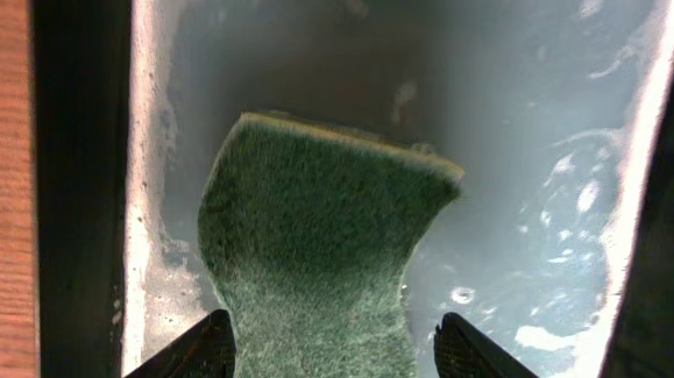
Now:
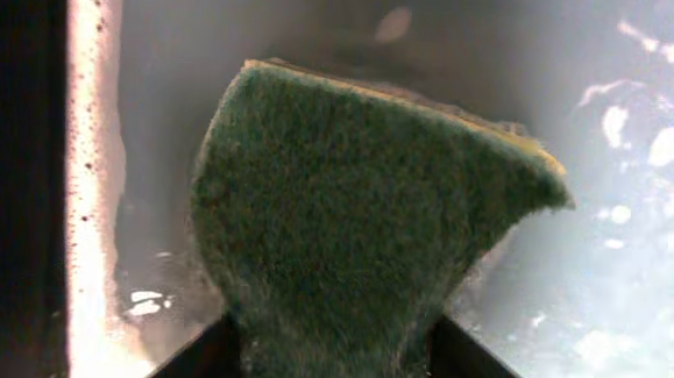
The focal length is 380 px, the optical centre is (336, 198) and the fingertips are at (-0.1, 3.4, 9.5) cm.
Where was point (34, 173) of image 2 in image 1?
[103, 189]
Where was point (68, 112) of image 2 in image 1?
[129, 147]
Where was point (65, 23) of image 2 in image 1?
[129, 88]
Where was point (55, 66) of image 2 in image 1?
[120, 116]
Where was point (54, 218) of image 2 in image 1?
[116, 219]
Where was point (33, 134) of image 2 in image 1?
[104, 162]
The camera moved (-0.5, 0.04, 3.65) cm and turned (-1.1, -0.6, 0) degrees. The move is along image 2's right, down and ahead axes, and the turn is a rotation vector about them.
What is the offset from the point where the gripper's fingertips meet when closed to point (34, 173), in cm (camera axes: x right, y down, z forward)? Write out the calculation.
Match in image 1: (103, 189)
Lens distortion: small
Without the rotation = (103, 189) rotated by (1.1, 0.6, 0) degrees = (108, 182)
Disparity in x = 108 - 34 = 74 px
Pixels from centre = 108 - 336 = -228 px
Depth = (focal length * move right - pixels from centre * move ahead) / disparity = (380 * (-0.5) - (-228) * 3.65) / 74 = (-190 - (-832.2)) / 74 = 642.2 / 74 = 8.7 cm
Right of the camera = (x - centre x) * depth / focal length = (34 - 336) * 8.7 / 380 = -6.9 cm
Down from the camera = (y - centre y) * depth / focal length = (173 - 198) * 8.7 / 380 = -0.6 cm
Offset = (right, down, depth) - fingertips = (-6.9, -0.6, 8.7) - (-0.1, 3.4, 9.5) = (-6.8, -4.0, -0.8) cm
Between the fingers? no
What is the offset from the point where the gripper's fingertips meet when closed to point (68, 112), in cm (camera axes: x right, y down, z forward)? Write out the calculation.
Match in image 1: (129, 147)
Lens distortion: small
Without the rotation = (129, 147) rotated by (1.1, 0.6, 0) degrees = (134, 140)
Disparity in x = 134 - 68 = 66 px
Pixels from centre = 134 - 336 = -202 px
Depth = (focal length * move right - pixels from centre * move ahead) / disparity = (380 * (-0.5) - (-202) * 3.65) / 66 = (-190 - (-737.3)) / 66 = 547.3 / 66 = 8.3 cm
Right of the camera = (x - centre x) * depth / focal length = (68 - 336) * 8.3 / 380 = -5.9 cm
Down from the camera = (y - centre y) * depth / focal length = (112 - 198) * 8.3 / 380 = -1.9 cm
Offset = (right, down, depth) - fingertips = (-5.9, -1.9, 8.3) - (-0.1, 3.4, 9.5) = (-5.8, -5.3, -1.2) cm
Between the fingers? no
